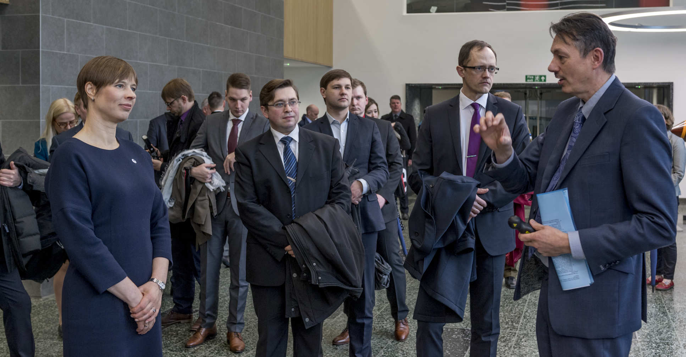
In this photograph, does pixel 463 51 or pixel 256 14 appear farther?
pixel 256 14

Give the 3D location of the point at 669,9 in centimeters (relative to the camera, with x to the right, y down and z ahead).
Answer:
(587, -304, 1055)

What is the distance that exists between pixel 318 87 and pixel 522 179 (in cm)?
1205

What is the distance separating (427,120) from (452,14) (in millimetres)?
11014

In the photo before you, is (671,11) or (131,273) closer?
(131,273)

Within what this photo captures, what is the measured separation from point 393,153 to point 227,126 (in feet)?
3.99

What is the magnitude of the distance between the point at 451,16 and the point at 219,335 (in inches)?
429

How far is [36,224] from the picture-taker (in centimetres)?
335

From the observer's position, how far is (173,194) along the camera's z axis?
170 inches

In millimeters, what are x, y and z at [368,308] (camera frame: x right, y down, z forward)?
(147, 763, 3439)

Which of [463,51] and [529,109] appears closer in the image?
[463,51]

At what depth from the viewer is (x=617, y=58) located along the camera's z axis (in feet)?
41.7

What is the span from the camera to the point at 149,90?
23.4 ft

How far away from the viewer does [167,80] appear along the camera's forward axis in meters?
7.50

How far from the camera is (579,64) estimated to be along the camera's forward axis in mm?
1905

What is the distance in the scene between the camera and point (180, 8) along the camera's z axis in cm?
777

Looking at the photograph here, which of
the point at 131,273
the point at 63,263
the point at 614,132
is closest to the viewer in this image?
the point at 614,132

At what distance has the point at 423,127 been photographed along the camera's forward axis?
10.5 ft

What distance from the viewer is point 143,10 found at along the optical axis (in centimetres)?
703

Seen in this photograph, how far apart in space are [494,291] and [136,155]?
1.84 m

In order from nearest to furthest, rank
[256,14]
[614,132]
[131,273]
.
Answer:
[614,132] < [131,273] < [256,14]

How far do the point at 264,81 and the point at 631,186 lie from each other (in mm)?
8751

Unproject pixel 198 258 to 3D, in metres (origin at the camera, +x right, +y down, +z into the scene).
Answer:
(-1.26, 0.69, 5.11)
